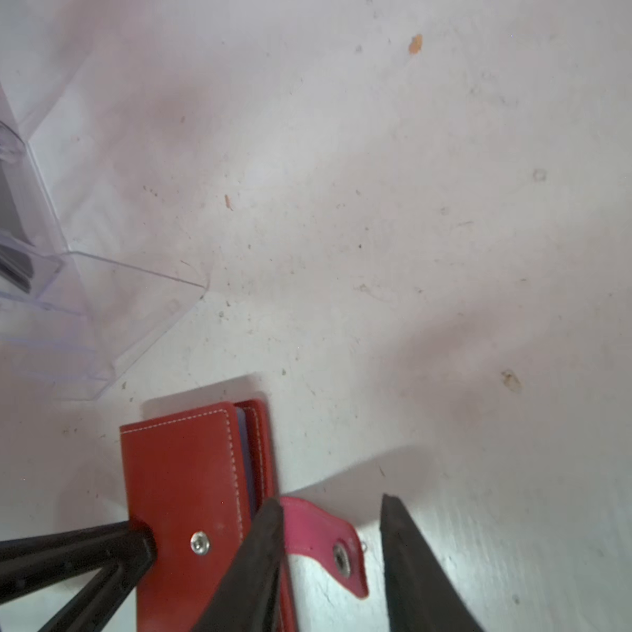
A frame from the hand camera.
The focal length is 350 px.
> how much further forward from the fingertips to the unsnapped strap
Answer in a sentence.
In the gripper's forward direction, the gap from the tips to the unsnapped strap measures 30 mm.
